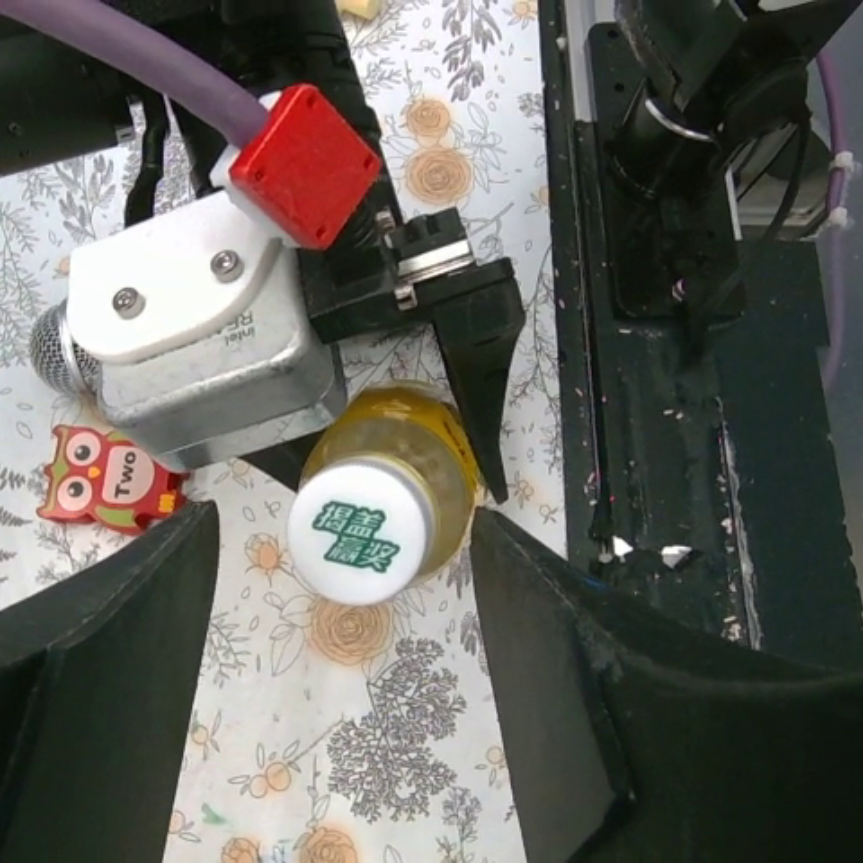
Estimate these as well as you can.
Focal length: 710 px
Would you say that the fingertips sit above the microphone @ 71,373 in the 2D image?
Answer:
No.
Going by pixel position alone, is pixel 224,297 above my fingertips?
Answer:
Yes.
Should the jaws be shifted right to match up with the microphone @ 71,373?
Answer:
No.
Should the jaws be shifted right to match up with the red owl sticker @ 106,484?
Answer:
No.
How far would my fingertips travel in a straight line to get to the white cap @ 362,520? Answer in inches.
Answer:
0.3 in.
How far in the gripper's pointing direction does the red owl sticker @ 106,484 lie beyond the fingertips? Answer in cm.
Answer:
12.4 cm.
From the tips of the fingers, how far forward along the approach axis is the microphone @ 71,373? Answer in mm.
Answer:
162 mm.
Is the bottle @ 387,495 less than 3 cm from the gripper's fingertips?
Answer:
Yes.
